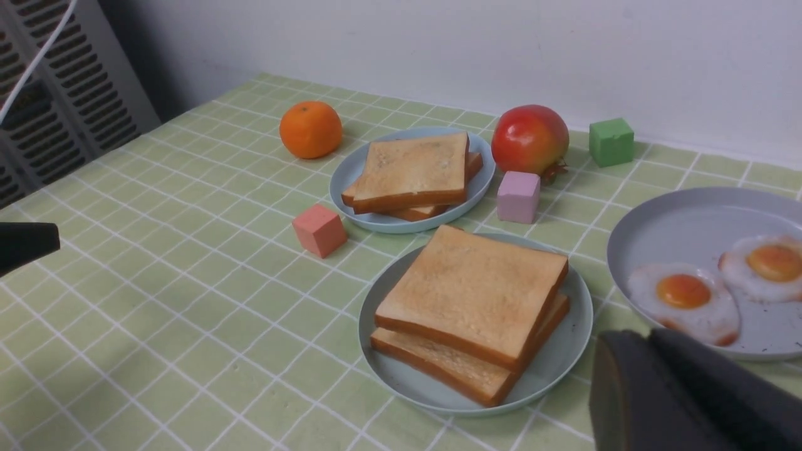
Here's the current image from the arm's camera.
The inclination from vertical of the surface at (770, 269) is 79°.
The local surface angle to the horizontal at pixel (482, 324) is 3°.
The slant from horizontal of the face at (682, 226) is 4°.
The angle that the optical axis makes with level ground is 38°.
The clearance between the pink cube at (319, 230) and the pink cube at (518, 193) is 152 millimeters.
